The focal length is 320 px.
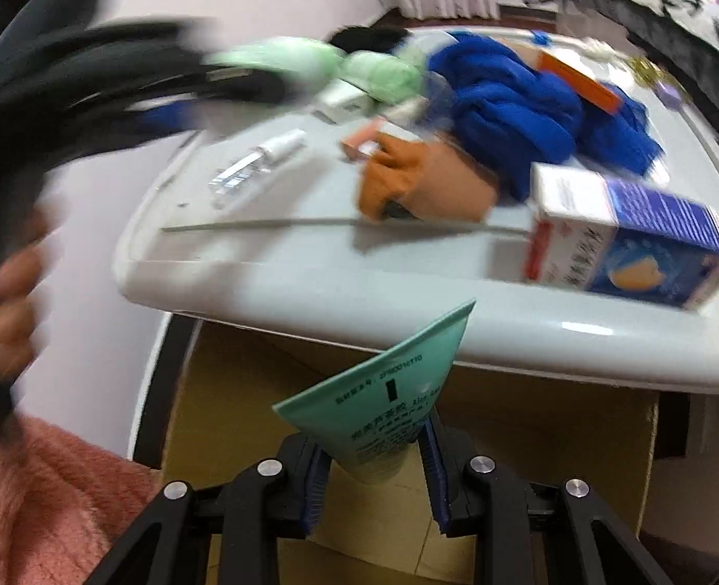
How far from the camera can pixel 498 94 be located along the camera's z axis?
0.13 m

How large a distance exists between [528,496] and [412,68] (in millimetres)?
273

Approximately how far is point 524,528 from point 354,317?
12.4cm

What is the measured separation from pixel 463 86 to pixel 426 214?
8.3 centimetres

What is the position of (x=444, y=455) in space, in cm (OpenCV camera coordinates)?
(2.4, 4.6, 7.8)

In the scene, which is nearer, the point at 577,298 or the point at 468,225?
the point at 577,298

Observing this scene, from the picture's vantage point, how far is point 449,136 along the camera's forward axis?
14.8cm

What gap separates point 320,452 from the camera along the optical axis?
8.4cm

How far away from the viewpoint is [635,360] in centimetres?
10.4

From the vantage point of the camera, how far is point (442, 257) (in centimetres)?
16.2

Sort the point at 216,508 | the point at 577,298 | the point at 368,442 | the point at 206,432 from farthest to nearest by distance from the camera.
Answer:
the point at 206,432, the point at 577,298, the point at 368,442, the point at 216,508

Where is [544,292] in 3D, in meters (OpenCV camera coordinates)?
(0.088, -0.002, 0.133)

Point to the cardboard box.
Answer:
(556, 437)

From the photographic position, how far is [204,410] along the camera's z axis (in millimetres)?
223

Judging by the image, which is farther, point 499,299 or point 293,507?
point 499,299

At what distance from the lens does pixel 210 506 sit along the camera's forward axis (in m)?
0.06

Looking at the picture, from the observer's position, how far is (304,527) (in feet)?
0.19

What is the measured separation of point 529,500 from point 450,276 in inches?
4.51
